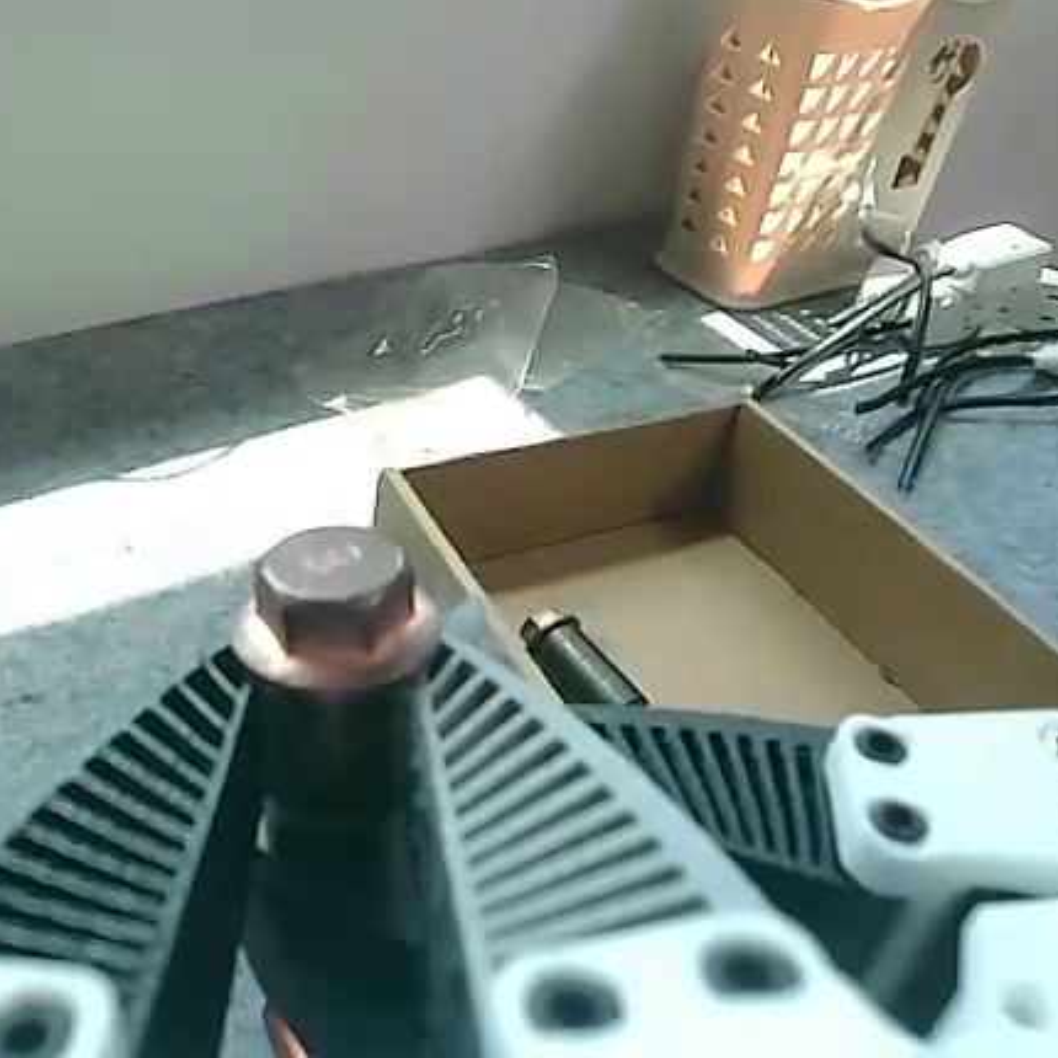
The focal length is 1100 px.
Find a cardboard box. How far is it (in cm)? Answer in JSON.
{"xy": [729, 567], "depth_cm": 41.0}
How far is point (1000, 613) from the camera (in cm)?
33.1
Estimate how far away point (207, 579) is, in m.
0.384
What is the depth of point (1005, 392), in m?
0.536
